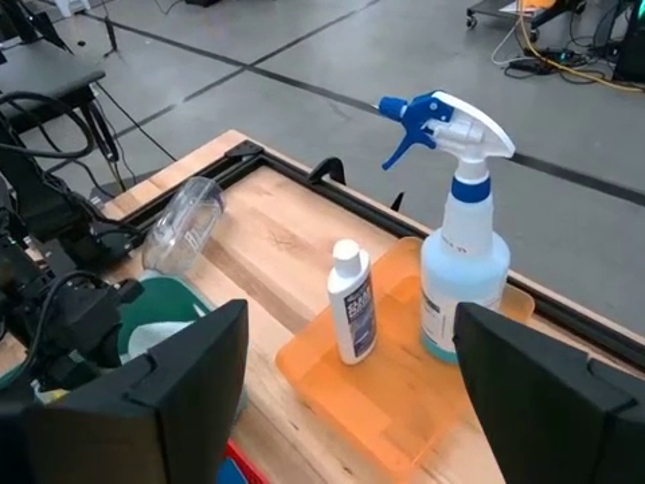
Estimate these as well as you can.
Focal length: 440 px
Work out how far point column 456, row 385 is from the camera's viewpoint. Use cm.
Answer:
approx. 51.1cm
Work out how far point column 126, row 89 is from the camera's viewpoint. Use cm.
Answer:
approx. 359.6cm
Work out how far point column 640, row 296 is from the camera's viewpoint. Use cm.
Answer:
approx. 154.3cm
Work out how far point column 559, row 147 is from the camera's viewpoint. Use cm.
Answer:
approx. 220.9cm
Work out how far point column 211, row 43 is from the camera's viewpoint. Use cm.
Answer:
approx. 403.8cm
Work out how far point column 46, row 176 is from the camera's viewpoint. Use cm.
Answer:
approx. 61.5cm
